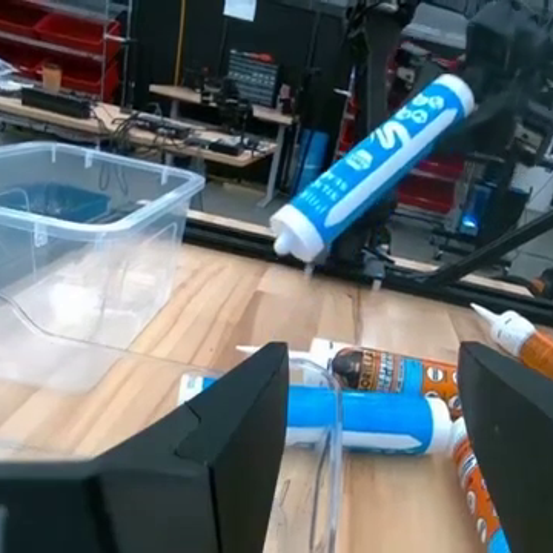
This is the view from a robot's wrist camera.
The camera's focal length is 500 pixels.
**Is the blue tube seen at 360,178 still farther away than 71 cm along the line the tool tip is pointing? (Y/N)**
N

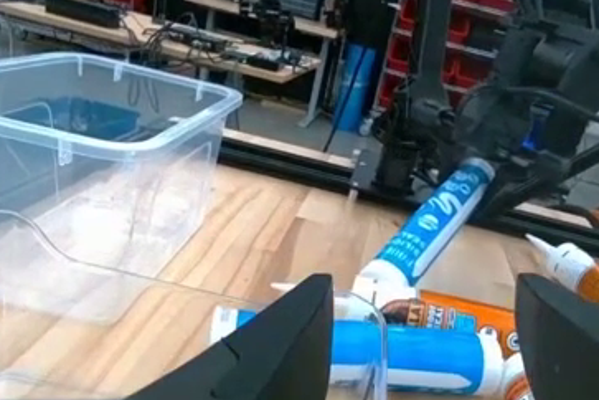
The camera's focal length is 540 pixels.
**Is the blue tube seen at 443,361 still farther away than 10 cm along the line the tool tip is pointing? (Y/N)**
Y

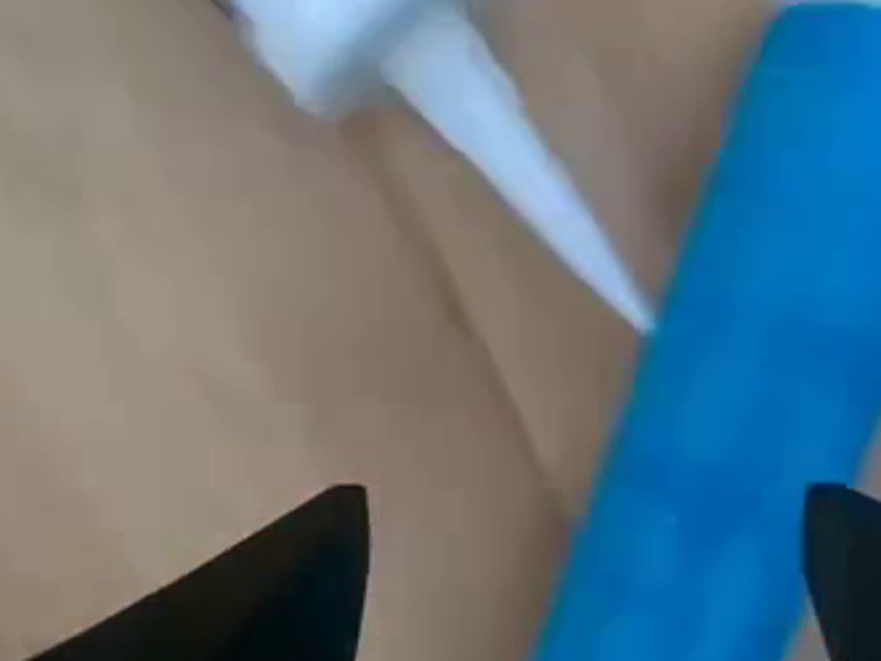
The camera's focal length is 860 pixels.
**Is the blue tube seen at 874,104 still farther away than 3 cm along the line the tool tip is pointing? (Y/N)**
Y

